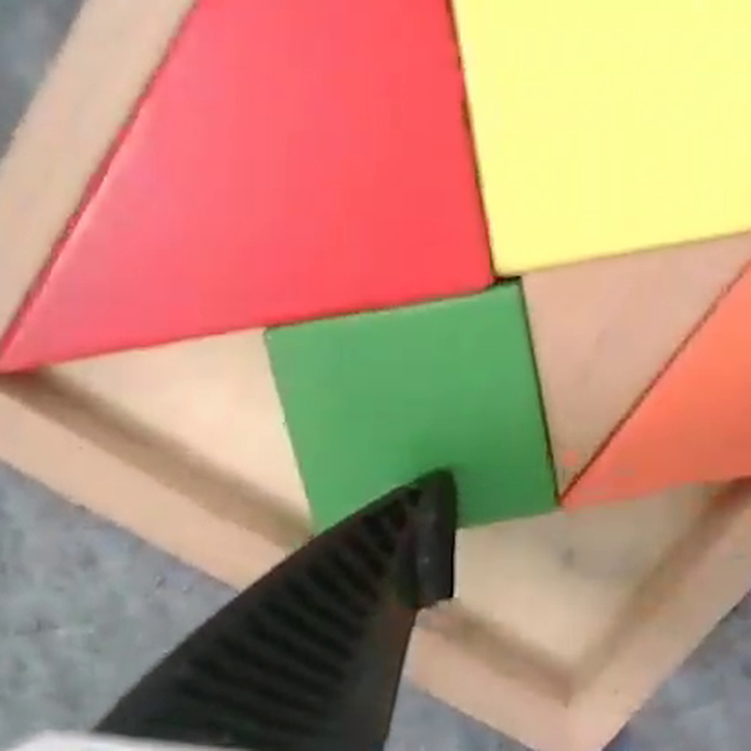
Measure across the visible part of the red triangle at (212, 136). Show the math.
True span ~ 4.2 cm
Edges: (191, 12), (246, 327)
Span in pixels = sqrt((246 - 191)**2 + (327 - 12)**2) = 320 px
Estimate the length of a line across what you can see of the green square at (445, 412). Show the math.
True span ~ 3.8 cm
Edges: (292, 444), (539, 394)
Span in pixels = sqrt((539 - 292)**2 + (444 - 394)**2) = 252 px
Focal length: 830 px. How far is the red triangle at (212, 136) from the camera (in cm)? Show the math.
Distance = focal length * true span / span in pixels = 830 * 4.2 / 320 = 10.9 cm
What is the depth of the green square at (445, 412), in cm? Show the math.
Distance = focal length * true span / span in pixels = 830 * 3.8 / 252 = 12.5 cm
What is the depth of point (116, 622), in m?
0.142
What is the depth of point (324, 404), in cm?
12.4
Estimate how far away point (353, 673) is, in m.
0.090
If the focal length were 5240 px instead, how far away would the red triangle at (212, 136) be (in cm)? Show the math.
Distance = focal length * true span / span in pixels = 5240 * 4.2 / 320 = 68.8 cm
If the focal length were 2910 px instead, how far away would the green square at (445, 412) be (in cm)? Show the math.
Distance = focal length * true span / span in pixels = 2910 * 3.8 / 252 = 43.9 cm
